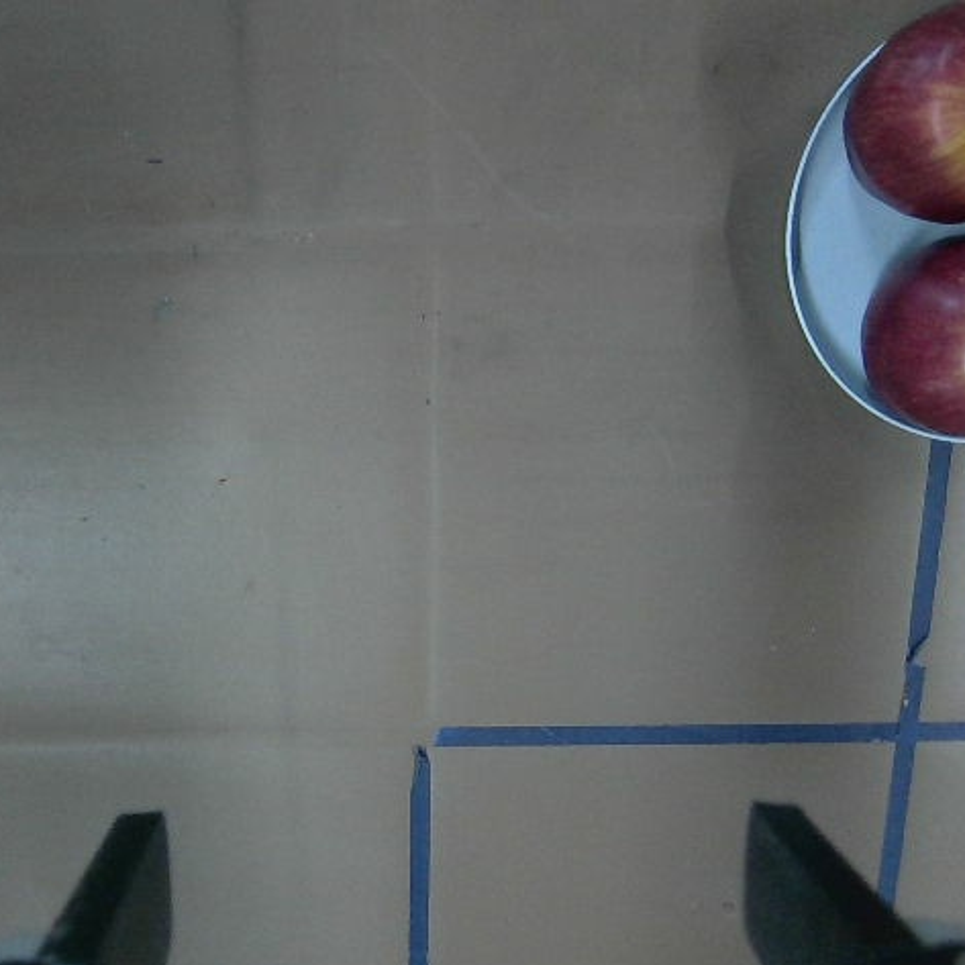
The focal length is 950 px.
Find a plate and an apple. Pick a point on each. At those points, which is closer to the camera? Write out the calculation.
Plate: pixel (847, 235), depth ~ 40.4 cm
Apple: pixel (945, 325), depth ~ 35.7 cm
Compare the depths: 35.7 < 40.4
Answer: apple
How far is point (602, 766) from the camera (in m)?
0.463
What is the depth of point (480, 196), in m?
0.409
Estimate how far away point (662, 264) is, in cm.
41.4
